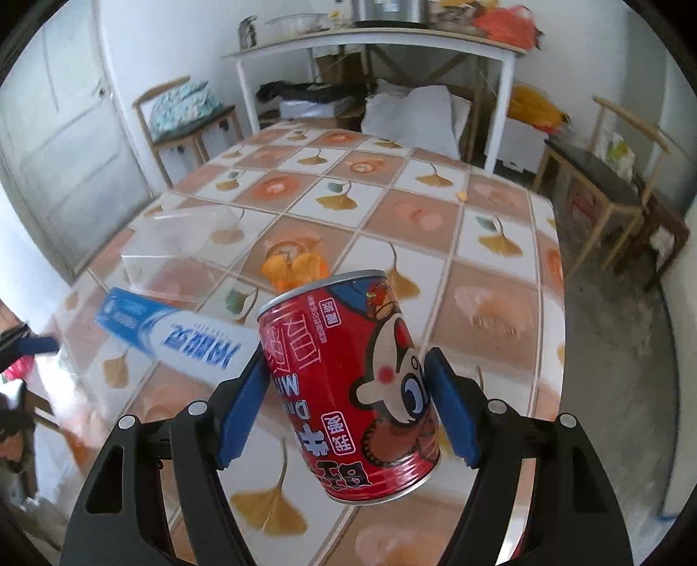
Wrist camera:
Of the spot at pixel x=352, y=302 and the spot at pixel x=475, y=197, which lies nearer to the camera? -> The spot at pixel x=352, y=302
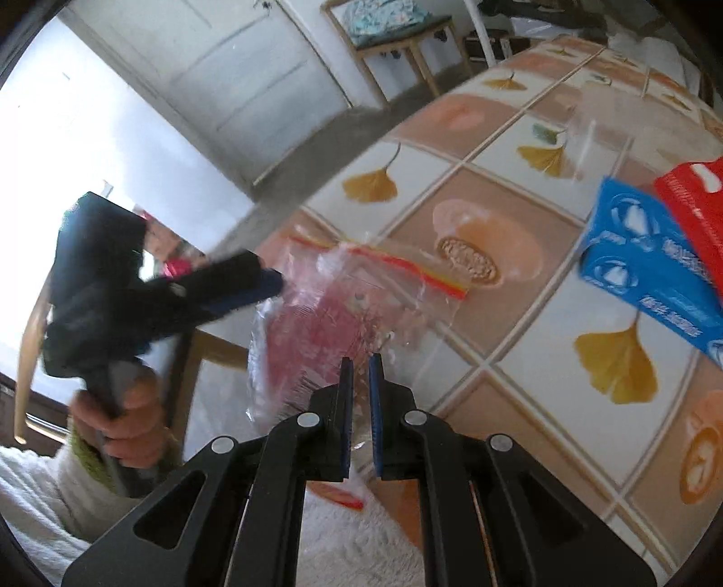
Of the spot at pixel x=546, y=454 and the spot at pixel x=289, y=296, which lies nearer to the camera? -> The spot at pixel x=546, y=454
